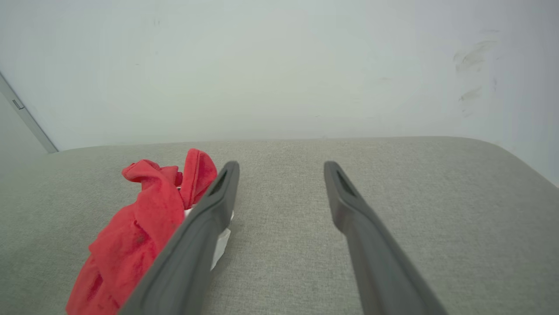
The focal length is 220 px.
Camera distance of the spot at pixel (473, 222)?
A) 23.7cm
B) 11.5cm
A

Camera distance of the spot at pixel (77, 152)?
A) 53.0cm
B) 105.9cm
A

Camera distance of the spot at pixel (51, 228)?
A) 28.9cm
B) 15.7cm
A

Camera distance of the spot at pixel (249, 155)?
A) 24.2cm
B) 67.2cm
C) 112.0cm
D) 40.4cm
D

Camera distance of the spot at pixel (49, 214)?
A) 15.5cm
B) 31.5cm
C) 63.8cm
D) 7.7cm
B

Camera distance of the spot at pixel (98, 158)?
A) 47.2cm
B) 27.1cm
A

What distance separates the spot at pixel (484, 233) from the camera?
A) 22.5cm
B) 41.5cm
A

Quick check: how far is the spot at pixel (249, 155) from the spot at pixel (473, 222)?
A) 68.2cm
B) 139.2cm
C) 16.4cm
D) 33.5cm
D

